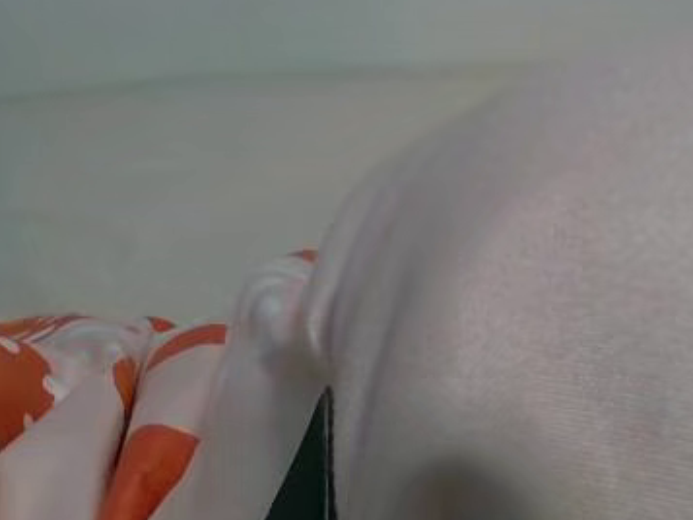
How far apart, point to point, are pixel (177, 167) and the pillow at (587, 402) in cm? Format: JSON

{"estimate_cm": 74.1}

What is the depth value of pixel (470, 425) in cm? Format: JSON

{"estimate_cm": 6.0}

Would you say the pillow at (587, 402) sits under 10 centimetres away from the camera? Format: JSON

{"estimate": true}

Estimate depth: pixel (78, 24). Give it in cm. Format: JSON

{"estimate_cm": 83.4}

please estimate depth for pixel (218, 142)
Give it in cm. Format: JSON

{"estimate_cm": 79.9}

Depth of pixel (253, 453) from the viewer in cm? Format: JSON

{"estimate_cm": 12.0}

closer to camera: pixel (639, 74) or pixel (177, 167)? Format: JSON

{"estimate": "pixel (639, 74)"}

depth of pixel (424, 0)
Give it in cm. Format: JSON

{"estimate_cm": 84.1}

